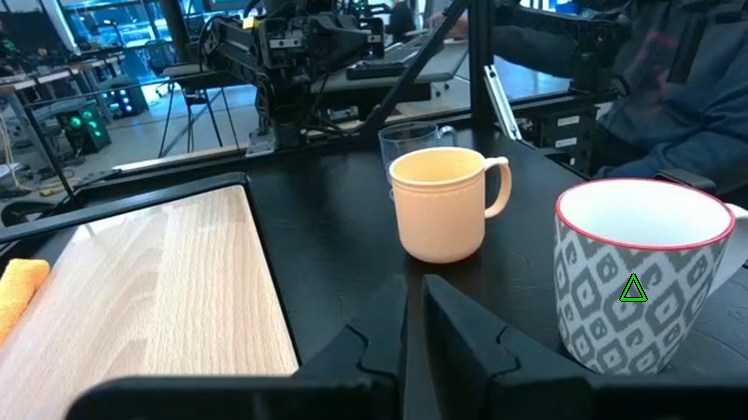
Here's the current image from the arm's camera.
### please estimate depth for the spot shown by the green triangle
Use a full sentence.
The estimated depth of the spot shown by the green triangle from the camera is 211mm.

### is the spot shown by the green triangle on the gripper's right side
Yes

